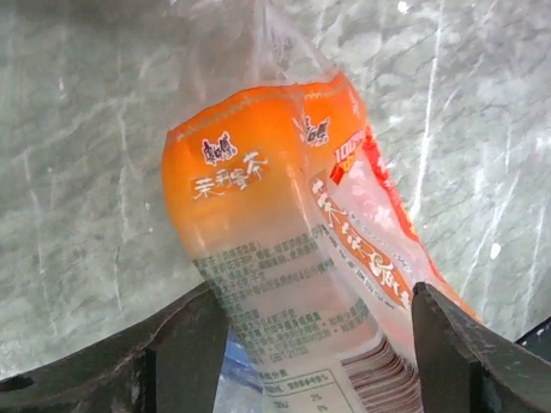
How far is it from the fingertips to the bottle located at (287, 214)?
1.2 inches from the fingertips.
